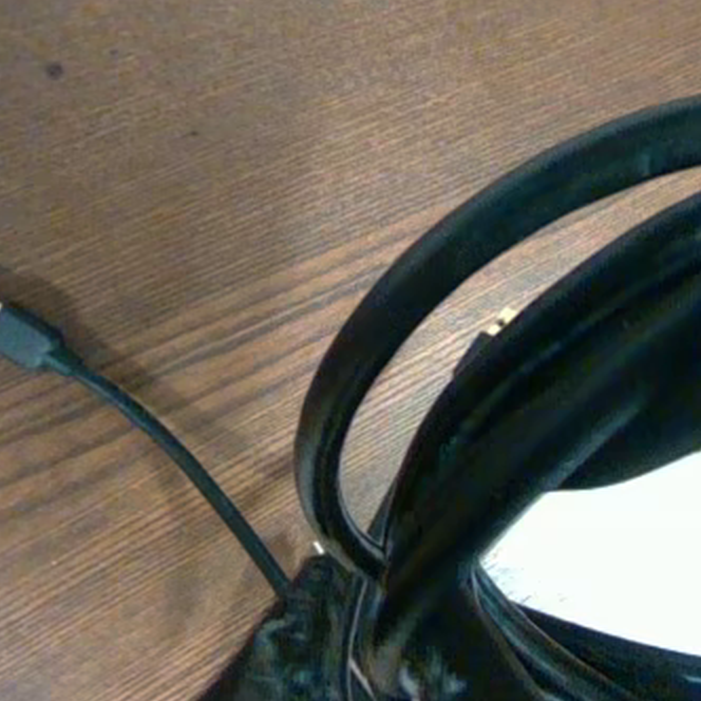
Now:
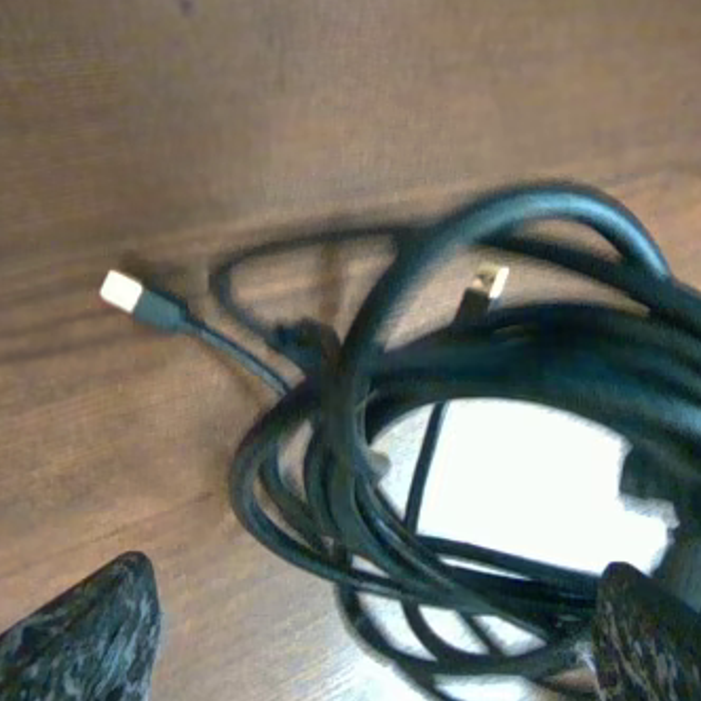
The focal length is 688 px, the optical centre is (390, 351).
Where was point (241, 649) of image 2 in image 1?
out of view
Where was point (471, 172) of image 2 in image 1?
[467, 181]
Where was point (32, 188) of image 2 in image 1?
out of view
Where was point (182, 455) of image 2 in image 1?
[149, 629]
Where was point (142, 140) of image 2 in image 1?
[27, 252]
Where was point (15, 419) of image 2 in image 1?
out of view
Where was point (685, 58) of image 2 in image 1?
out of view
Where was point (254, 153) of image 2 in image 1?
[174, 231]
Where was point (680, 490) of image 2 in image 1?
moved
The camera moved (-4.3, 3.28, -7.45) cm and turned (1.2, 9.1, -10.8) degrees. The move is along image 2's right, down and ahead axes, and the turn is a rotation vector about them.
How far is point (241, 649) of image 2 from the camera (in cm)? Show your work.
Same point in image 1: out of view, so can't triangulate
Estimated depth ≈ 28.2 cm
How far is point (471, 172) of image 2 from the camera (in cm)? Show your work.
Same point in image 1: (467, 181)
Lens distortion: small
Corrected for the turn = (467, 181) rotated by (-1.2, -9.1, 10.8) degrees = (387, 205)
Parallax in x = 387 - 471 = -84 px
Pixels from centre = 387 - 390 = -3 px
Depth = (focal length * move right - pixels from centre * move ahead) / parallax = (688 * (-4.3) - (-3) * (-7.45)) / (-84) = (-2958.4 - 22.35) / (-84) = -2980.75 / (-84) = 35.5 cm
